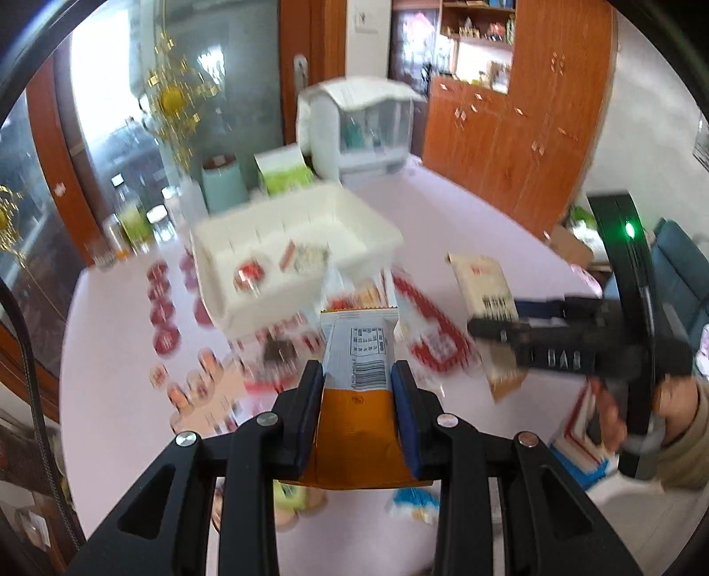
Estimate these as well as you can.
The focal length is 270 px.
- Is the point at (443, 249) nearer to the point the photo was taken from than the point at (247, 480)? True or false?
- false
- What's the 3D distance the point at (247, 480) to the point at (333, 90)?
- 663 millimetres
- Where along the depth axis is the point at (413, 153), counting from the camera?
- 2861 millimetres
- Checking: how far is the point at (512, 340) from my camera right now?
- 162 millimetres
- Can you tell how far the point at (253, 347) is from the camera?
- 380 millimetres
